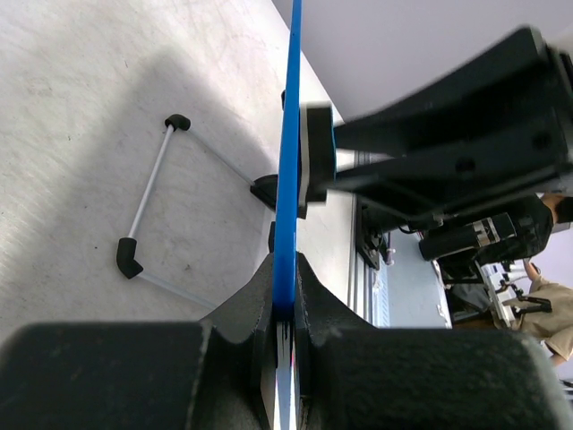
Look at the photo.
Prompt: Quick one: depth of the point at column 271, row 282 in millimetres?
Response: ~105mm

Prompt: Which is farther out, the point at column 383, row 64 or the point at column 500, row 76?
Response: the point at column 383, row 64

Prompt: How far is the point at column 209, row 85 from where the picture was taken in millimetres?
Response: ~363mm

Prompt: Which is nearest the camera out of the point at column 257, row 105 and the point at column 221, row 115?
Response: the point at column 221, row 115

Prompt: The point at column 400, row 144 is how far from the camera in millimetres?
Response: ~224mm

